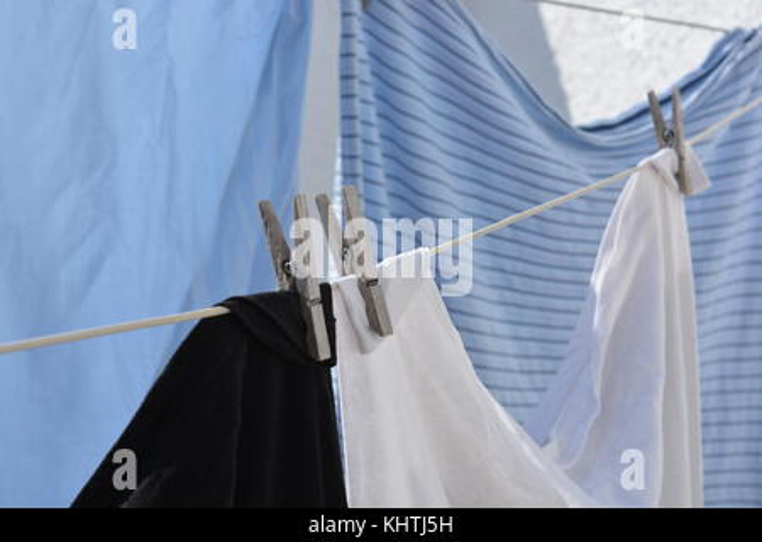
[request] How much is the width of the wooden clothespin located at (298, 273) in metres? Digits only.
[reply] 0.013
[request] How far does the wooden clothespin located at (298, 273) extend at its longest in metres? Digits only.
[reply] 0.075
[request] How far off is the wooden clothespin located at (298, 273) from whoever took this picture in metres? Digits only.
[reply] 0.855
